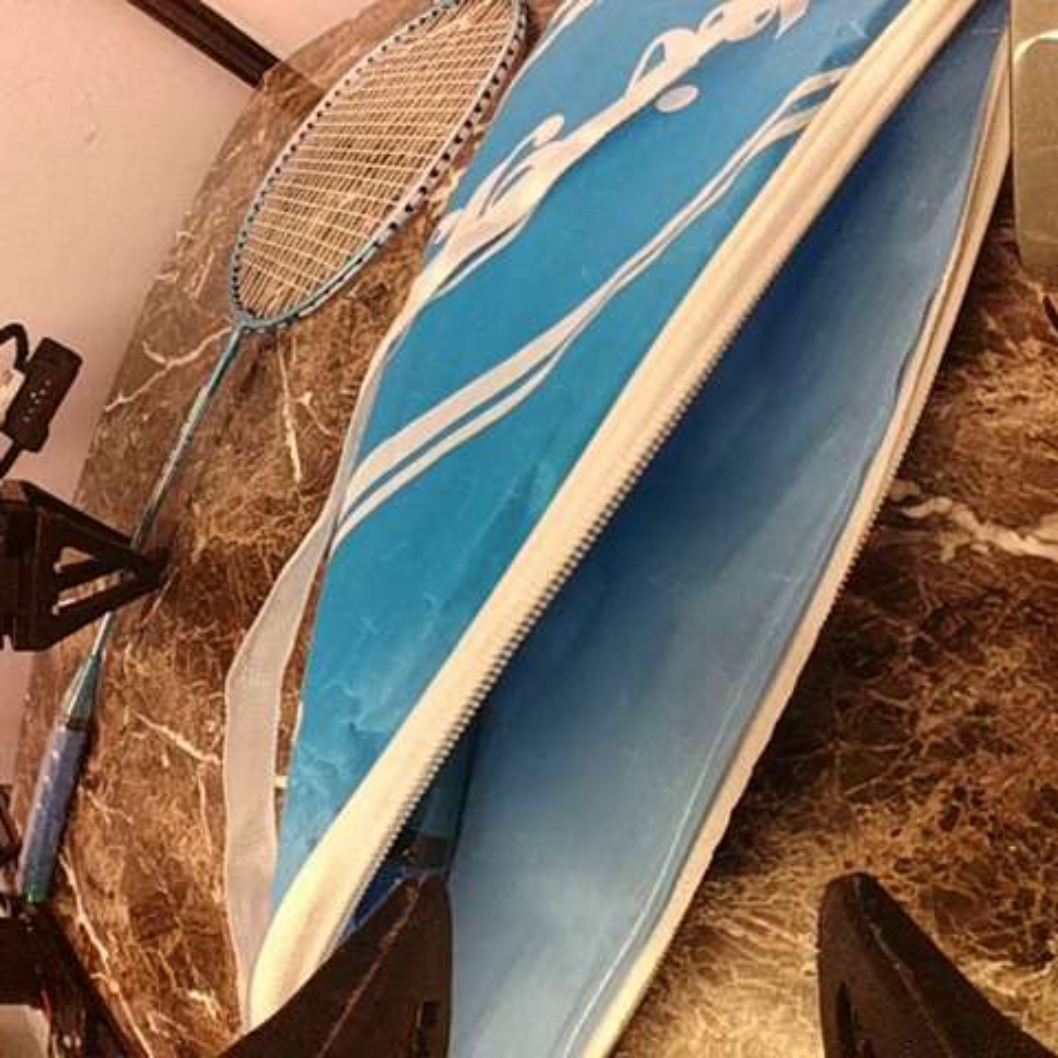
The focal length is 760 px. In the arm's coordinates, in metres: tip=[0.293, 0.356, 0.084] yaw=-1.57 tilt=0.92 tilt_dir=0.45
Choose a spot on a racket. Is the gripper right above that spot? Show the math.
Racket: at (371, 153)
Where the gripper would land: (802, 865)
Error right in the image ≈ -0.201 m
Error up in the image ≈ 0.334 m
Image right, in the arm's axes = (cos(yaw), sin(yaw)) = (cos(-1.57), sin(-1.57)) = (0.001, -1.000)
Image up, in the arm's axes = (-sin(yaw), cos(yaw)) = (1.000, 0.001)
Move = error right × image right + error up × image up = -0.201 × (0.001, -1.000) + 0.334 × (1.000, 0.001) = (0.334, 0.201) m
Goal = tip + move = (0.293, 0.356) + (0.334, 0.201) = (0.627, 0.557) m
Length of the move = √(0.334² + 0.201²) = 0.390 m
Lined up (within 0.02 m)? 0.390 ≥ 0.02, so no
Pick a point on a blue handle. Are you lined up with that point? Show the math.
Blue handle: at (62, 765)
Where the gripper would land: (802, 865)
Error right in the image ≈ -0.429 m
Error up in the image ≈ 0.008 m
Image right, in the arm's axes = (cos(yaw), sin(yaw)) = (cos(-1.57), sin(-1.57)) = (0.001, -1.000)
Image up, in the arm's axes = (-sin(yaw), cos(yaw)) = (1.000, 0.001)
Move = error right × image right + error up × image up = -0.429 × (0.001, -1.000) + 0.008 × (1.000, 0.001) = (0.008, 0.429) m
Goal = tip + move = (0.293, 0.356) + (0.008, 0.429) = (0.301, 0.785) m
Length of the move = √(0.008² + 0.429²) = 0.429 m
Lined up (within 0.02 m)? 0.429 ≥ 0.02, so no
